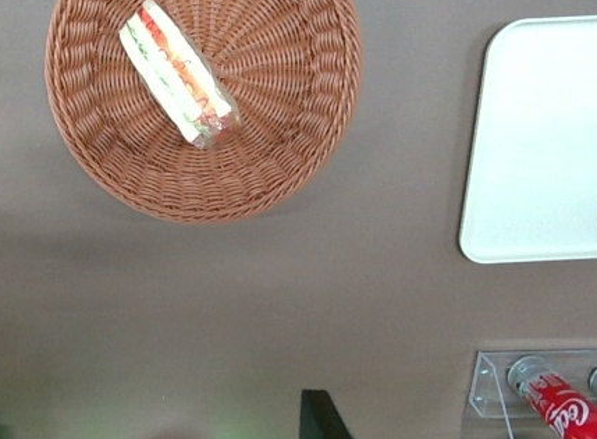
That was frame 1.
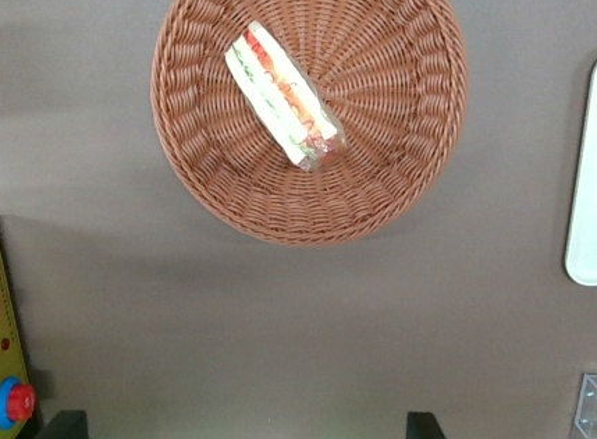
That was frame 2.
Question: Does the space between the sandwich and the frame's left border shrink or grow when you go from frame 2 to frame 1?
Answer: shrink

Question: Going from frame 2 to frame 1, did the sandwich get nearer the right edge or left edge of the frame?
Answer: left edge

